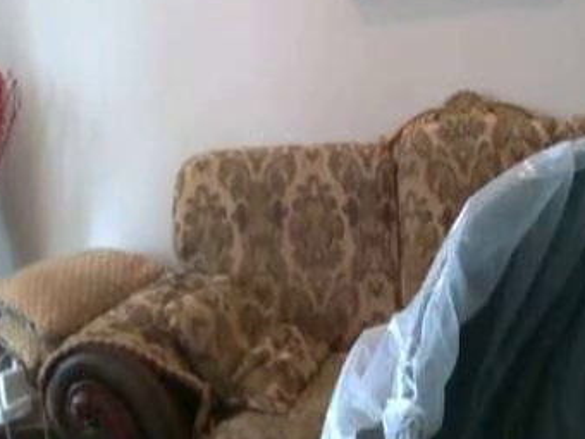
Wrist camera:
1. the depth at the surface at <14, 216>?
235 cm
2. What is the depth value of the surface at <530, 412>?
23 cm
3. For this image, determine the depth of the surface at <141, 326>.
145 cm
